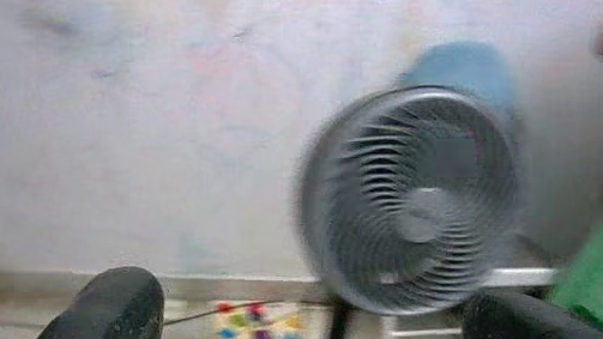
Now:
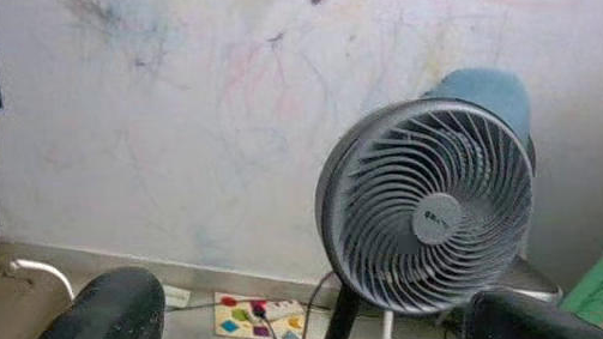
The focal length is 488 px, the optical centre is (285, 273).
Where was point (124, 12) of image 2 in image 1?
[82, 24]
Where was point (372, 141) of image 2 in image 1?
[348, 141]
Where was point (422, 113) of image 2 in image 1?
[394, 107]
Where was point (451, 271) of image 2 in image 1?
[445, 268]
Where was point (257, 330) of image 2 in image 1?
[256, 334]
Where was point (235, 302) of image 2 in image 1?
[231, 308]
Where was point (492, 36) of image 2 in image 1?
[465, 7]
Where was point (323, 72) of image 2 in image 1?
[294, 63]
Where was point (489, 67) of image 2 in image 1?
[466, 40]
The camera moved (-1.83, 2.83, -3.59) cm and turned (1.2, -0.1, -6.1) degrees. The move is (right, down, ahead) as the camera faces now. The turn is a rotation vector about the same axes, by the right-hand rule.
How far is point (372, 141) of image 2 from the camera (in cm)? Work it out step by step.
Same point in image 1: (348, 141)
Lens distortion: small
Corrected for the turn = (348, 141) rotated by (-1.2, 0.1, 6.1) degrees = (362, 159)
Parallax in y = 159 - 141 = 18 px
Pixels from centre = 159 - 273 = -114 px
Depth = (focal length × move down - pixels from centre × move ahead) / parallax = (488 × 2.83 - (-114) × (-3.59)) / 18 = (1381.04 - 409.26) / 18 = 971.78 / 18 = 54.0 cm
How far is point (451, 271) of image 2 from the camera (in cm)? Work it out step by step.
Same point in image 1: (445, 268)
Lens distortion: small
Corrected for the turn = (445, 268) rotated by (-1.2, 0.1, 6.1) degrees = (445, 295)
Parallax in y = 295 - 271 = 24 px
Pixels from centre = 295 - 273 = 22 px
Depth = (focal length × move down - pixels from centre × move ahead) / parallax = (488 × 2.83 - 22 × (-3.59)) / 24 = (1381.04 - (-78.98)) / 24 = 1460.02 / 24 = 60.8 cm
